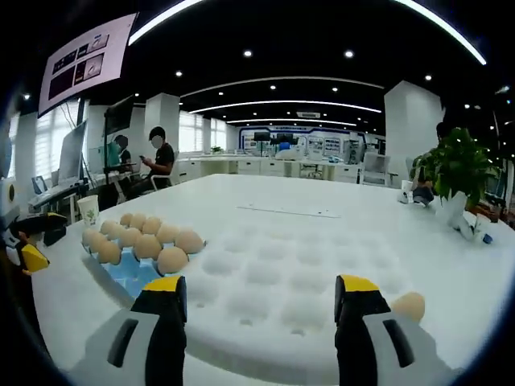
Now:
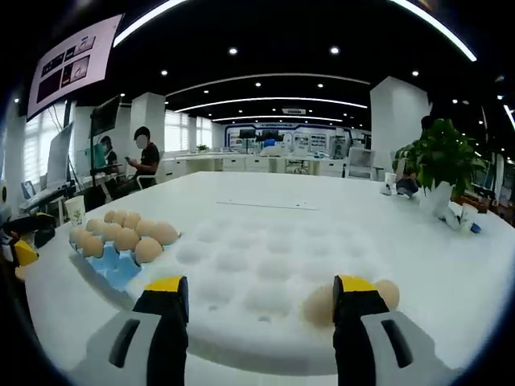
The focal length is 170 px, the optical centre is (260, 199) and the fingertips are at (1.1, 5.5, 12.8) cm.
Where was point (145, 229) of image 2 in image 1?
[167, 236]
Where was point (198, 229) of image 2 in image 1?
[223, 237]
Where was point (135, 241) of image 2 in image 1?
[157, 249]
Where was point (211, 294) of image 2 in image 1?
[242, 307]
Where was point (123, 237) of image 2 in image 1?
[143, 244]
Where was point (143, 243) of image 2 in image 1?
[167, 251]
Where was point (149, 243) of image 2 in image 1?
[173, 252]
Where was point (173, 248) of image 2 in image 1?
[199, 257]
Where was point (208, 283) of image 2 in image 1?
[240, 296]
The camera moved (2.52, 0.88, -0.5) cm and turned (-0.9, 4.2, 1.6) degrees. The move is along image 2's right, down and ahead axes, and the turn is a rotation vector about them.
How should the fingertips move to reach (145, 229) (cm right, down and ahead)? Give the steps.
In image 1: (167, 236)
Lens distortion: too large to triangulate
Estimated depth ~ 21.8 cm
Right of the camera ~ -17.9 cm
Down from the camera ~ 4.7 cm
From the fingertips = (right, down, depth) - fingertips = (-17.9, 4.7, 21.8) - (1.1, 5.5, 12.8) = (-19.0, -0.8, 9.0) cm
Between the fingers? no
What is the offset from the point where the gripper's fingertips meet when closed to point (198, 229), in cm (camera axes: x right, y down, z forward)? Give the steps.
In image 1: (223, 237)
Lens distortion: too large to triangulate
Estimated depth ~ 25.7 cm
Right of the camera ~ -9.9 cm
Down from the camera ~ 4.8 cm
From the fingertips = (right, down, depth) - fingertips = (-9.9, 4.8, 25.7) - (1.1, 5.5, 12.8) = (-11.0, -0.7, 12.9) cm
Between the fingers? no
